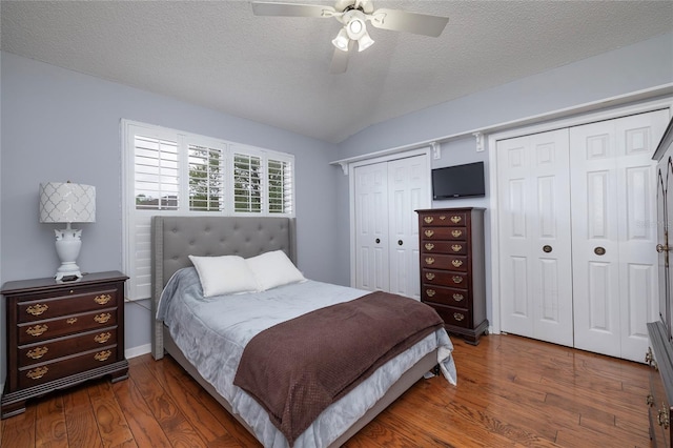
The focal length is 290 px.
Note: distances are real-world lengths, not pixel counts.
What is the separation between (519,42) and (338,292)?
103 inches

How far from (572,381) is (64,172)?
4357 millimetres

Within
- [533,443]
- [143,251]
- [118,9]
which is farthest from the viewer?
[143,251]

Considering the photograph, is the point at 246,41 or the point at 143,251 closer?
the point at 246,41

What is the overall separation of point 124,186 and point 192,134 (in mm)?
855

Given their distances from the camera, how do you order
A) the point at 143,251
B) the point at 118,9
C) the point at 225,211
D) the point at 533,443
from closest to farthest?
the point at 533,443
the point at 118,9
the point at 143,251
the point at 225,211

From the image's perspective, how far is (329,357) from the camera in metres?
1.47

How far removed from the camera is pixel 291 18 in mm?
2066

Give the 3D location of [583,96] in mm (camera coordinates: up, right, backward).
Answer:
(1150, 2220, -2584)

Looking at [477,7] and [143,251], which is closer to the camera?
[477,7]

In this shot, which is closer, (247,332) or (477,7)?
(247,332)

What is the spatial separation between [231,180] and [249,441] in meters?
2.56

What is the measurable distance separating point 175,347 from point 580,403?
3070 millimetres

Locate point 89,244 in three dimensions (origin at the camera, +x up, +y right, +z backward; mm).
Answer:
(-177, -2123, -2471)

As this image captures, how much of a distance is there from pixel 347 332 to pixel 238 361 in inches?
25.0

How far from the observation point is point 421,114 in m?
3.64

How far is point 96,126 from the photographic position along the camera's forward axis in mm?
2521

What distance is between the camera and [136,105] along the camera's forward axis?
2.72m

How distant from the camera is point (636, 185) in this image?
2.40m

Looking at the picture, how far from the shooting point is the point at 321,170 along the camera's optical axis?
442cm

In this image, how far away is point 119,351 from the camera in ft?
7.49

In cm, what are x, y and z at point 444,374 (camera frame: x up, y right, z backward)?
(-119, 85, -227)

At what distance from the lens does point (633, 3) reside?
1986mm
